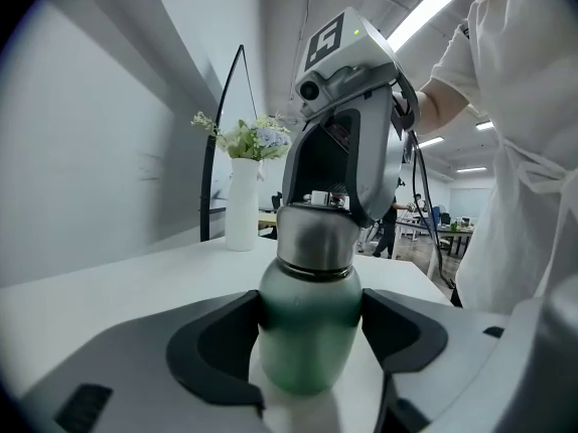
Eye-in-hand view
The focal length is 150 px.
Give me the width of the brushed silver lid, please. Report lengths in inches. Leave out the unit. 2.0
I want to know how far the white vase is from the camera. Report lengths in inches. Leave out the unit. 14.5
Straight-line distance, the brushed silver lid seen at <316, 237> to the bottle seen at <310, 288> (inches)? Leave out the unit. 1.2
